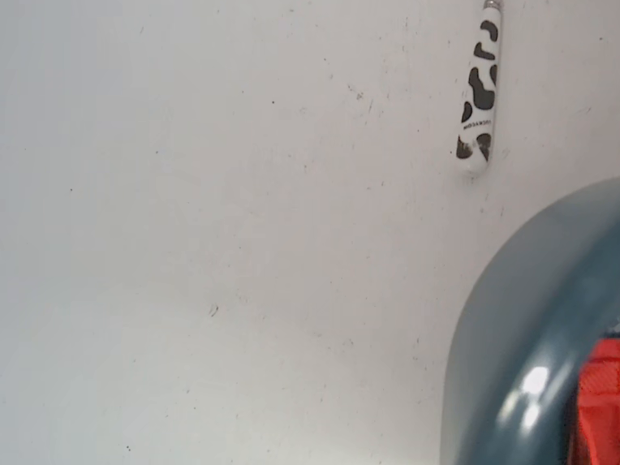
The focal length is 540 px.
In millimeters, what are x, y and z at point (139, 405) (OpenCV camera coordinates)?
(-80, 81, 289)

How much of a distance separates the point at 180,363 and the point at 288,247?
75 mm

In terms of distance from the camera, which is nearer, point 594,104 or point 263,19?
point 594,104

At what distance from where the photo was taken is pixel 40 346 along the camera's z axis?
0.312m

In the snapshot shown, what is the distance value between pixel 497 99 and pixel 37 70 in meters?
0.268

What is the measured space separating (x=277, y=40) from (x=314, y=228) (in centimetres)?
10.7

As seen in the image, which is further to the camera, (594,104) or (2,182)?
(2,182)

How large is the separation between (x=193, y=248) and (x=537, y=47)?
20.9cm

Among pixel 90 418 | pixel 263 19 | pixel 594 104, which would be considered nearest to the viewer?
pixel 594 104

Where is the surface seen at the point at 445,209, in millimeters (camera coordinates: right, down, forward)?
(70, -10, 269)

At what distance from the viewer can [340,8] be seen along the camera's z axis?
31.4 cm

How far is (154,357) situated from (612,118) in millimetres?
260

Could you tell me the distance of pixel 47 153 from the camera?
13.44 inches

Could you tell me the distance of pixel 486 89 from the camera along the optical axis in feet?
0.900

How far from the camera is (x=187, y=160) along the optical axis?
0.315 m

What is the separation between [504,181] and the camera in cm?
26.4

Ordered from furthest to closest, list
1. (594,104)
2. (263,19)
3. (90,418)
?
(263,19), (90,418), (594,104)

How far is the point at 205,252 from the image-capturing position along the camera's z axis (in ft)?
0.980

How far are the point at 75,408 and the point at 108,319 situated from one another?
0.140 ft

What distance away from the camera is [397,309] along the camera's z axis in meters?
0.264

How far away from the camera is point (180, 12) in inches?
13.45

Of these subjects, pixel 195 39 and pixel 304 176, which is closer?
pixel 304 176

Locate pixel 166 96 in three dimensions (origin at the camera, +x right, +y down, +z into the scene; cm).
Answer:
(-7.6, -7.1, 33.0)
